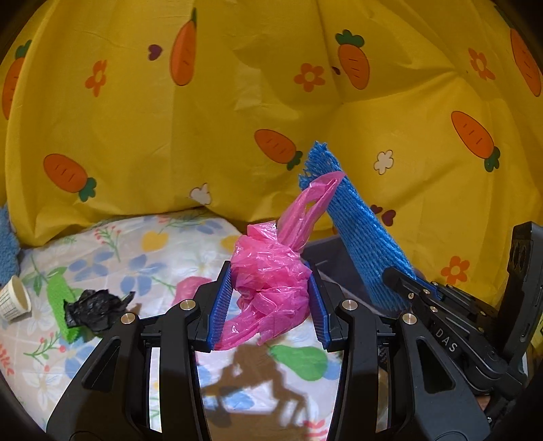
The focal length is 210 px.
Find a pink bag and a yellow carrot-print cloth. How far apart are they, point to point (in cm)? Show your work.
Pink bag: pixel (270, 276), depth ≈ 9.8 cm
Yellow carrot-print cloth: pixel (159, 106), depth ≈ 28.8 cm
Offset in the image plane ≈ 29.4 cm
Depth offset = 28.8 − 9.8 = 19.0 cm
Total distance = √(offset in the image plane² + depth offset²) = √(29.4² + 19.0²) = 35.0 cm
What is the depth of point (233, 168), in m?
0.51
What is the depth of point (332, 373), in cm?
21.2
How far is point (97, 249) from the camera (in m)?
0.32
